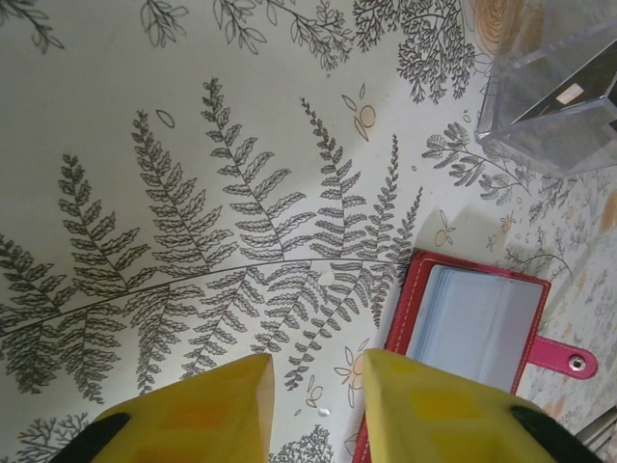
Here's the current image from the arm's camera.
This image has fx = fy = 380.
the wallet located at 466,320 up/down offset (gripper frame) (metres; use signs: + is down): +0.045
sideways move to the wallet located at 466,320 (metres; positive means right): +0.072
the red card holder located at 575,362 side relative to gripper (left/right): right
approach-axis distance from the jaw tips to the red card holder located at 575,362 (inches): 5.0
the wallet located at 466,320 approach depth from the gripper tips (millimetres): 74
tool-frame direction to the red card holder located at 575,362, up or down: down
